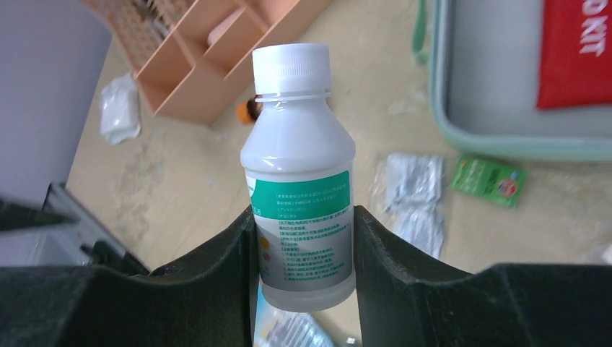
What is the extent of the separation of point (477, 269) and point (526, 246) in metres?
0.047

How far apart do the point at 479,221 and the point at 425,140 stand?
3.68 inches

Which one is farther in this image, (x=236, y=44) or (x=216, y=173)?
(x=216, y=173)

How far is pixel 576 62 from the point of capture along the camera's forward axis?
0.243 meters

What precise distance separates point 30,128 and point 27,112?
0.096 feet

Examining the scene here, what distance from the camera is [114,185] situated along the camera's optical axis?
54.1 cm

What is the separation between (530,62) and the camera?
274 mm

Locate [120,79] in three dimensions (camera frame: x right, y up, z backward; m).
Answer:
(-0.330, 0.170, -0.534)

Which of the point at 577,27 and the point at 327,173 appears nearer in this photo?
the point at 327,173

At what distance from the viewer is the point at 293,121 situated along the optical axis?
110 millimetres

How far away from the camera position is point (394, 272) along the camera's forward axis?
0.073 metres

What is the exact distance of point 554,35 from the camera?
0.826 feet

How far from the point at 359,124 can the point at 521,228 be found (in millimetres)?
186

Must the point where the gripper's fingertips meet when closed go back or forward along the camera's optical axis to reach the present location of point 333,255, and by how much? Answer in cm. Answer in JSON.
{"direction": "back", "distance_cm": 3.1}

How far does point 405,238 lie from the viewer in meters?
0.317

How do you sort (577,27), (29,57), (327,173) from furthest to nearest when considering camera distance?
(29,57), (577,27), (327,173)

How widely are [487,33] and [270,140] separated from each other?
281mm

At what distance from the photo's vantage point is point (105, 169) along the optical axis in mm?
554

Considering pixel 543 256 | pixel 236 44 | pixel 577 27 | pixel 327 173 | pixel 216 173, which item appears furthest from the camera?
pixel 216 173

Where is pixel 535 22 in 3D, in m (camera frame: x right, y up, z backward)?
(0.197, 0.138, -0.274)

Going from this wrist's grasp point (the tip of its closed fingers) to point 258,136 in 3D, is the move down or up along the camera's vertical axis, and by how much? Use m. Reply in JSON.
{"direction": "up", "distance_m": 0.030}

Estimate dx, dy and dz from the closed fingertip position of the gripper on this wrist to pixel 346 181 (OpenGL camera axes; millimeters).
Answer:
(15, 14, 31)

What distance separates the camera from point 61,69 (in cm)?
53.7

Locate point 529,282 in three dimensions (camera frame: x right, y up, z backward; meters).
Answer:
(0.024, -0.011, -0.034)

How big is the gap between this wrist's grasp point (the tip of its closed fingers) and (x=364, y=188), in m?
0.206

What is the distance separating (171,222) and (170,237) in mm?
23

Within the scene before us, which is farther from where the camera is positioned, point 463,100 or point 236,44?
point 236,44
